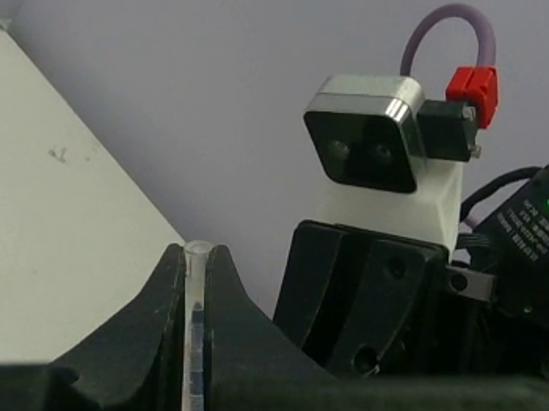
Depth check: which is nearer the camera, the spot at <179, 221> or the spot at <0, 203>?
In the comparison between the spot at <179, 221> and the spot at <0, 203>, the closer to the camera is the spot at <0, 203>.
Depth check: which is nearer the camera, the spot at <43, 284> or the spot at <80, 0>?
In the comparison between the spot at <43, 284> and the spot at <80, 0>, the closer to the camera is the spot at <43, 284>.
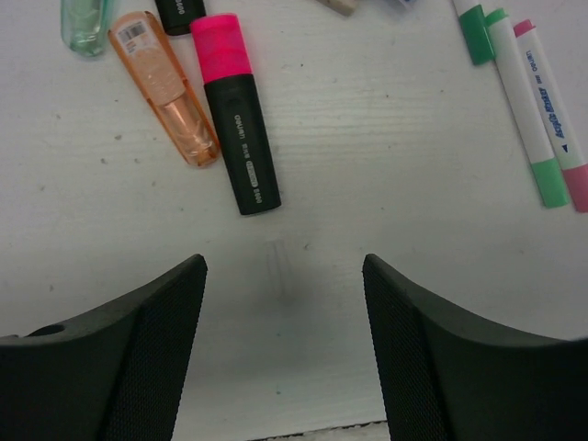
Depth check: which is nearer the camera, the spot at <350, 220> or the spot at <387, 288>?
In the comparison between the spot at <350, 220> and the spot at <387, 288>, the closer to the camera is the spot at <387, 288>.
